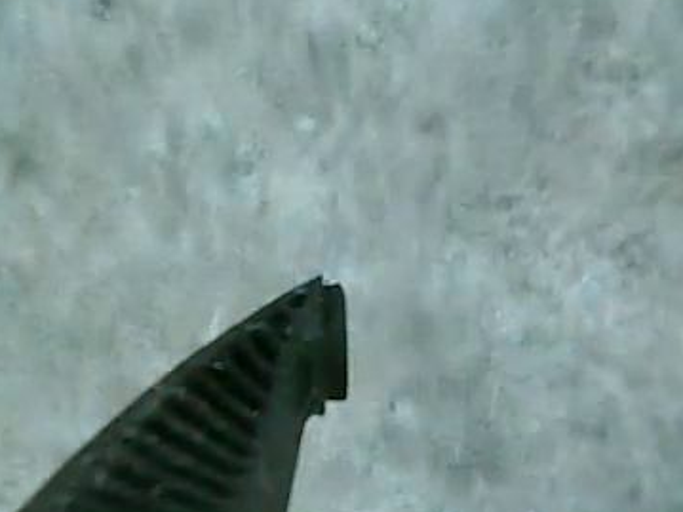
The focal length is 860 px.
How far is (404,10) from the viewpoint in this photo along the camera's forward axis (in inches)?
4.76

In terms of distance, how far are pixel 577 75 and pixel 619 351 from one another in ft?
0.166

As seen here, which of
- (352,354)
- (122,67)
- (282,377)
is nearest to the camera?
(282,377)

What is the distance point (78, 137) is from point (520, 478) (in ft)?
0.326

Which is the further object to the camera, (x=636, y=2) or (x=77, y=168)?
(x=77, y=168)

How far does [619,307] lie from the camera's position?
0.142 meters

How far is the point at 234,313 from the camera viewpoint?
151mm

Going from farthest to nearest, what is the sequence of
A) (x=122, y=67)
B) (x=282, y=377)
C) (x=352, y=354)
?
(x=352, y=354) > (x=122, y=67) > (x=282, y=377)

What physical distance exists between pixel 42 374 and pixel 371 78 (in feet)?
0.273

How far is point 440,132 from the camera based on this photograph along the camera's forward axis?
0.129 meters

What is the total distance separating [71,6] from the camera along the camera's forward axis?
128 mm

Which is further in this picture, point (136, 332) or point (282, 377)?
point (136, 332)

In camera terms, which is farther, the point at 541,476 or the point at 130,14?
the point at 541,476

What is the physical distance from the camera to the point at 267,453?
0.101 metres

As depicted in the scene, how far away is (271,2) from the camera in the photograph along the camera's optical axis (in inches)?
4.86

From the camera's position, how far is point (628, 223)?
13.3 cm

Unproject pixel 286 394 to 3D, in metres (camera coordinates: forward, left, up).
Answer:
(0.109, 0.007, -0.017)

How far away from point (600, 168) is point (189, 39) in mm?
65

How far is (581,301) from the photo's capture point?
5.59 inches

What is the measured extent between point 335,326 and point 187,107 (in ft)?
0.135

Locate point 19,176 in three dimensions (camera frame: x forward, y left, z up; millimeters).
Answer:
(142, 51, 13)

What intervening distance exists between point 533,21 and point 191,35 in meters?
0.050

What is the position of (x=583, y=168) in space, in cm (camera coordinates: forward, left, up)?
(12.9, -3.7, 1.3)
